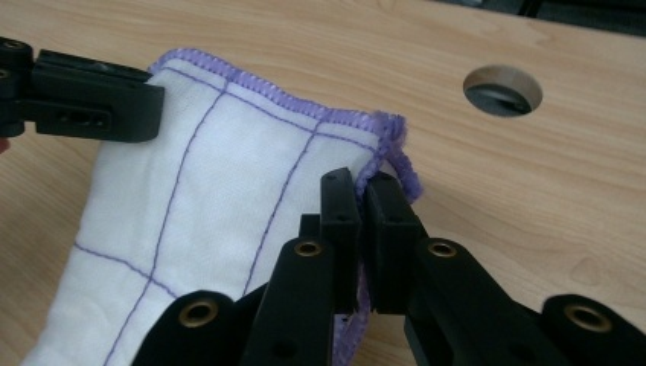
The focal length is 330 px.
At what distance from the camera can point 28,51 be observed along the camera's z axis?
11.3cm

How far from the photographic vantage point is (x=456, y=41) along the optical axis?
0.832 ft

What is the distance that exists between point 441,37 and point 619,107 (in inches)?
4.94

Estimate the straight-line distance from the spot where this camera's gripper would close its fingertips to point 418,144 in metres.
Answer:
0.112

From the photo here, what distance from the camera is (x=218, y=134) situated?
0.384ft

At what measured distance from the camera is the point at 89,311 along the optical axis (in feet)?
0.447

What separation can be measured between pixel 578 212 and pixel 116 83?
8.74 inches

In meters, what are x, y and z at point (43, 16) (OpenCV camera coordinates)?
(-0.290, -0.173, 0.342)

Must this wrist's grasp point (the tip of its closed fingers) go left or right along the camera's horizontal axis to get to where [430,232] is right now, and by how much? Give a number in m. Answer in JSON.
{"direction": "right", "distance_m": 0.048}

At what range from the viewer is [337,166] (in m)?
0.099

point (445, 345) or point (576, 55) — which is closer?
point (445, 345)

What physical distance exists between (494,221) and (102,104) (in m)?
0.186

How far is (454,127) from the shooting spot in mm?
211

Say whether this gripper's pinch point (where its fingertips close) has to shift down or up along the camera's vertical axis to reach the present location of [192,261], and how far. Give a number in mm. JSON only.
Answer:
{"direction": "down", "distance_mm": 20}

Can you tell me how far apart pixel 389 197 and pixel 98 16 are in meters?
0.387

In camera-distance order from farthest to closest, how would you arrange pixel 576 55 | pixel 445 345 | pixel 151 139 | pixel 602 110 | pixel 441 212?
pixel 576 55 > pixel 602 110 > pixel 441 212 > pixel 151 139 > pixel 445 345

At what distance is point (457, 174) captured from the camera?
192mm

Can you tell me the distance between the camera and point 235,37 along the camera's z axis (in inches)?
11.31

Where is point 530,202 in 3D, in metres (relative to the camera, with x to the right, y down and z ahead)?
(0.113, 0.011, 0.179)

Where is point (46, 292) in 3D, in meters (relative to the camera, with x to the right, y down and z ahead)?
(-0.152, 0.060, 0.181)

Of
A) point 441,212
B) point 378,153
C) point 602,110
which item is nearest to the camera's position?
point 378,153

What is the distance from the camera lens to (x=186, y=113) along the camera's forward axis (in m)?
0.121

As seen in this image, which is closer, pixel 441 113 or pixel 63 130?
pixel 63 130

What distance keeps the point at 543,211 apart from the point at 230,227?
162 mm

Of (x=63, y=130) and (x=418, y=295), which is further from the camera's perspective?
(x=63, y=130)

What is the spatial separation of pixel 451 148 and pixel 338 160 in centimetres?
12.8

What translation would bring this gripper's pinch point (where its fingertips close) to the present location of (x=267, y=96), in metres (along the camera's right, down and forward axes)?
(-0.029, -0.038, 0.008)
